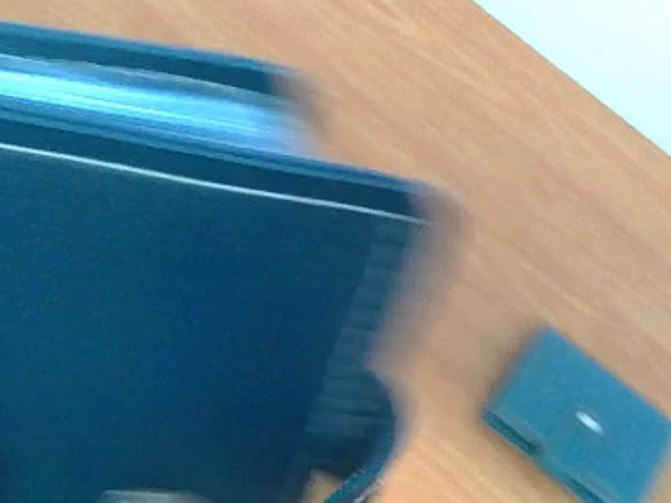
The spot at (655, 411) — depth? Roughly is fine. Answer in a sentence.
The depth of the spot at (655, 411) is 44 cm.
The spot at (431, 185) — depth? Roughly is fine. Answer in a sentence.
The depth of the spot at (431, 185) is 52 cm.
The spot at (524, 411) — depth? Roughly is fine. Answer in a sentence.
The depth of the spot at (524, 411) is 43 cm.
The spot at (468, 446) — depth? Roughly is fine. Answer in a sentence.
The depth of the spot at (468, 446) is 43 cm.
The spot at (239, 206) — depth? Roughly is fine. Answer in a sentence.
The depth of the spot at (239, 206) is 8 cm.
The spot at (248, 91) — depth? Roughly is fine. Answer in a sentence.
The depth of the spot at (248, 91) is 8 cm.
